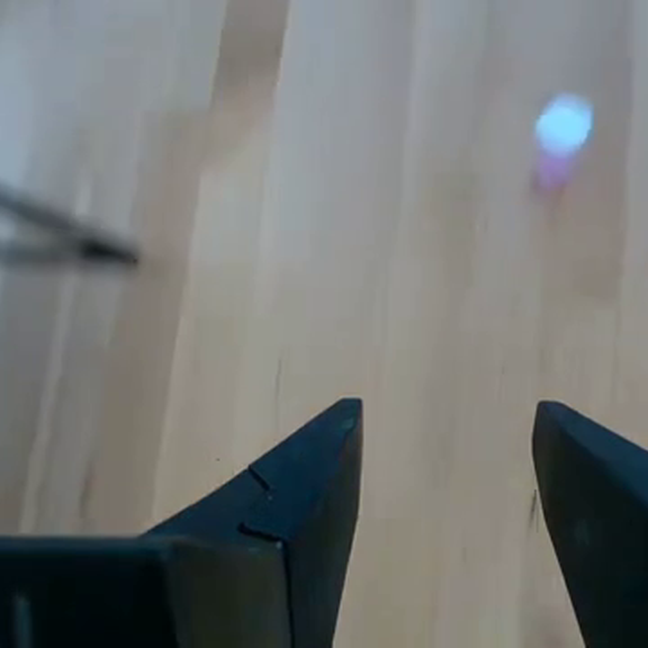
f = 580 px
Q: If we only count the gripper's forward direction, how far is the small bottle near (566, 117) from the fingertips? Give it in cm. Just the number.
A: 23.0
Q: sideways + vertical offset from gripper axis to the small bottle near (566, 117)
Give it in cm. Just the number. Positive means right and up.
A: +7.8, +5.6
